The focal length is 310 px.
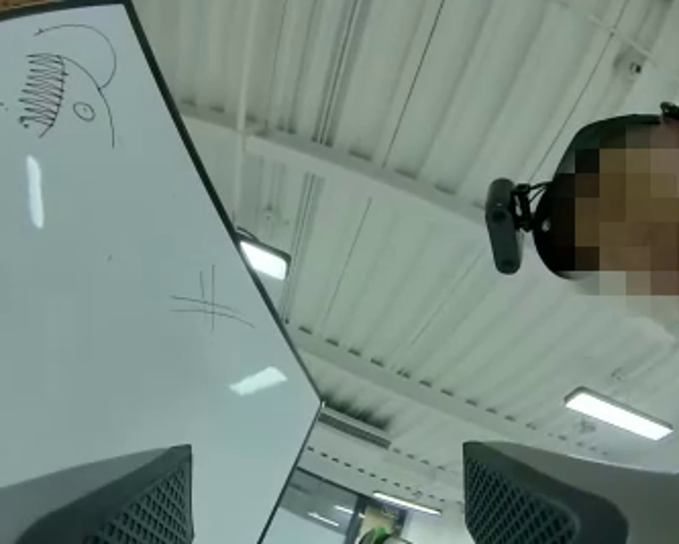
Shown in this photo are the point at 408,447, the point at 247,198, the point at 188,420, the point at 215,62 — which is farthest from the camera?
the point at 408,447

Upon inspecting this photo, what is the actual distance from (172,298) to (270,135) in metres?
1.406

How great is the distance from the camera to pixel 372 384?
105.44 inches

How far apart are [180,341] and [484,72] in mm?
1585

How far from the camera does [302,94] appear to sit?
154.6cm

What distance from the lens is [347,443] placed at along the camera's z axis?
11.572 ft

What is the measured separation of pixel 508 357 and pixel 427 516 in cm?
412.5

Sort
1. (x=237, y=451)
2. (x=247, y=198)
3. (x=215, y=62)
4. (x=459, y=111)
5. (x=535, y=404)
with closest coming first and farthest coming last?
(x=237, y=451), (x=459, y=111), (x=215, y=62), (x=247, y=198), (x=535, y=404)

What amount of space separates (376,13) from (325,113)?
563mm

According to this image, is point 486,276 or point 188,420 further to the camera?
point 486,276

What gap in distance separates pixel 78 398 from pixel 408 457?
438.4 cm

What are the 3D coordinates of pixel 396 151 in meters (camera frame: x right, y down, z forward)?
(0.305, -0.647, 1.589)

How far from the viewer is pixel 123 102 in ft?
1.391

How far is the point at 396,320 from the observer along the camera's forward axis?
2.329 meters

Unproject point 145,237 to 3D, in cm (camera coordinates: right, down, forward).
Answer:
(-32.8, -6.3, 47.1)

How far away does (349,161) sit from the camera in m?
1.621

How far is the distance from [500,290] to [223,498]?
1872mm

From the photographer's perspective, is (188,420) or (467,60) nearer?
(188,420)

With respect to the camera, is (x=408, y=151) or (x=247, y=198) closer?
(x=408, y=151)

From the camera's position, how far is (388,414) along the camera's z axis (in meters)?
3.131

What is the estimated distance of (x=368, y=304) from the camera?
2.324 m

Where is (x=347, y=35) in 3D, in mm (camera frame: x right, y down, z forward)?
(42, -1148, 1301)

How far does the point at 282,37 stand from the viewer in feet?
4.539
